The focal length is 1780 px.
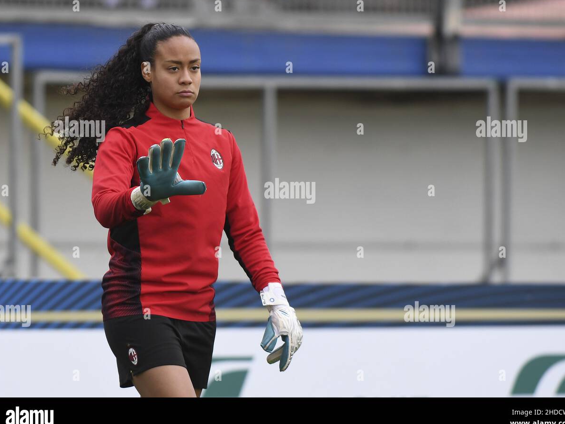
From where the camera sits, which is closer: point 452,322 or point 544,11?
point 452,322

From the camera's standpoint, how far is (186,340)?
5.11 meters

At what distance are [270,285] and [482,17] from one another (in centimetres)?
801

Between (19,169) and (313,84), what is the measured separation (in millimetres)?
2321

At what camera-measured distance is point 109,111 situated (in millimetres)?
5291

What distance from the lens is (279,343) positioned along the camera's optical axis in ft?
27.6

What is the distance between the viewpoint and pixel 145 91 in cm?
536

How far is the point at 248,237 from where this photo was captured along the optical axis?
541cm

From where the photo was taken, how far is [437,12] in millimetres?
13004

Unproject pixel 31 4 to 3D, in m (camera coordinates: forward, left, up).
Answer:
(12.52, 1.76, 1.45)

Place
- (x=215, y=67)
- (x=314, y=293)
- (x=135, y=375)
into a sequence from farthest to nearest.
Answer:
(x=215, y=67), (x=314, y=293), (x=135, y=375)

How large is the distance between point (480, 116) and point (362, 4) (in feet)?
6.94

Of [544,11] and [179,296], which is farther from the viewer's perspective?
[544,11]

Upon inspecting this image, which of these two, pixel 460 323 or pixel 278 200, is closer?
pixel 460 323

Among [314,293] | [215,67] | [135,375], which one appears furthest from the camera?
[215,67]

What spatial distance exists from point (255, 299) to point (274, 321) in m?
5.08

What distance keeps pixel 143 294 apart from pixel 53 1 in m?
7.80

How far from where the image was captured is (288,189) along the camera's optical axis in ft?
44.8

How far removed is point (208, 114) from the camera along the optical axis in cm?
1377

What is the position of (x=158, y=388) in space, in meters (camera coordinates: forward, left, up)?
(4.86, 0.34, -0.48)

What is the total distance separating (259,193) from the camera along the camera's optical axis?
1257 centimetres

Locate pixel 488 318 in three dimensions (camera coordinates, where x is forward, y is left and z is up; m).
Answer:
(10.53, -1.22, -0.63)

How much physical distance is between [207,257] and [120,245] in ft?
0.85
